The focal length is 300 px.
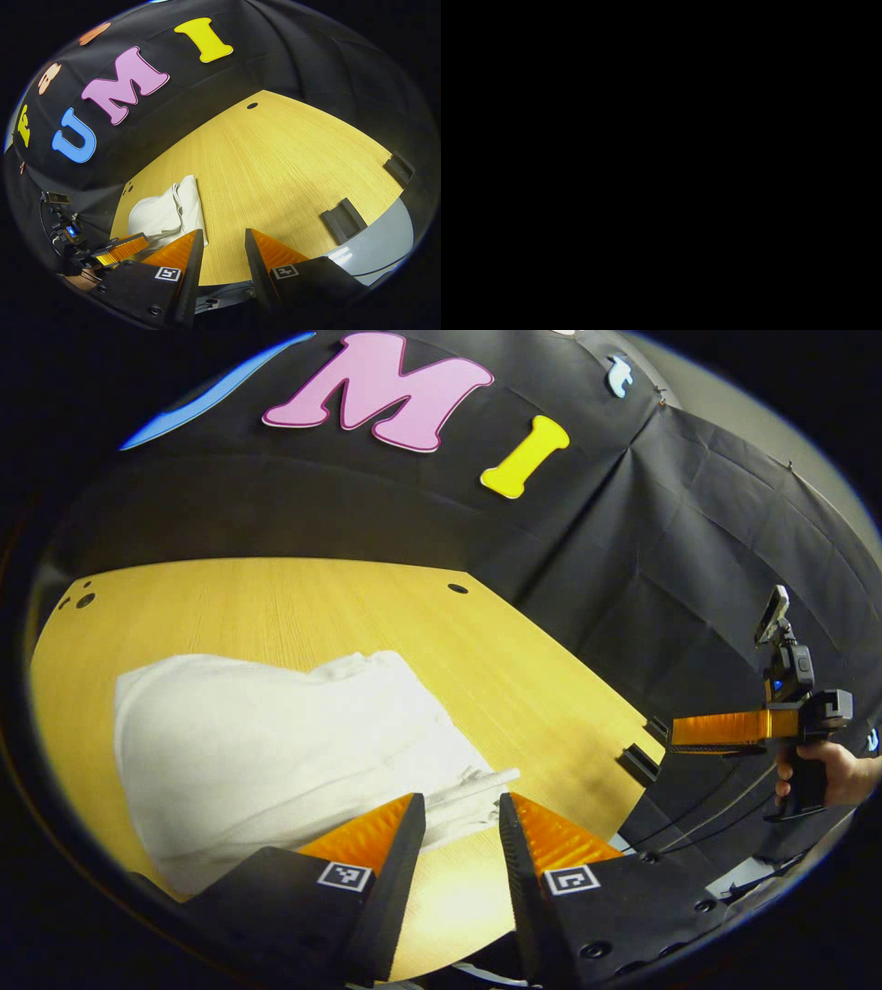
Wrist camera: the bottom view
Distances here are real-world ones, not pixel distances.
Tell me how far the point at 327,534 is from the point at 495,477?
0.43 m

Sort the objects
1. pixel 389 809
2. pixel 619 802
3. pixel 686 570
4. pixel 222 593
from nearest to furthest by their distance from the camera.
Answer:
pixel 389 809
pixel 619 802
pixel 222 593
pixel 686 570

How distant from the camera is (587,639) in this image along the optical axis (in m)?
0.95

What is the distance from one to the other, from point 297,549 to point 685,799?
1.46 m

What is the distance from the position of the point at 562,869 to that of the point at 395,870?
0.06 m

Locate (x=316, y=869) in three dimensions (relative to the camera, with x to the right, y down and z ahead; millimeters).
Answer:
(-42, 74, 64)

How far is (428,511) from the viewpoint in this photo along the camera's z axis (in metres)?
0.61

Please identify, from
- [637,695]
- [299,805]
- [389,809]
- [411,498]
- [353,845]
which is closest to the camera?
[353,845]

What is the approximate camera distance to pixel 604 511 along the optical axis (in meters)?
0.78

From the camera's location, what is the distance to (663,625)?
2.514 feet

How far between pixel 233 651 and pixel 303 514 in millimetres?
353

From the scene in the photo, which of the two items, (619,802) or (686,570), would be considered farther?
(686,570)

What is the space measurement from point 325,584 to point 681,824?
1.42 m

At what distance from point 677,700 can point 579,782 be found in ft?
2.49

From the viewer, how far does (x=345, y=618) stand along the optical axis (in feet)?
1.46

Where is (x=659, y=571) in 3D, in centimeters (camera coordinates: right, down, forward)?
(72.0, -34.4, 73.9)

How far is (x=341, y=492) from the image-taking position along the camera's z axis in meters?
0.47

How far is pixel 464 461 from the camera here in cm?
51.8

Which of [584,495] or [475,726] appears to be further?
[584,495]

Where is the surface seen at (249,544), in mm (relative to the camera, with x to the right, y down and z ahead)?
(-405, -270, 472)

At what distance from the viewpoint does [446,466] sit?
515 millimetres

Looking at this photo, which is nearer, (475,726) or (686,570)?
(475,726)

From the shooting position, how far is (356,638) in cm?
42.0
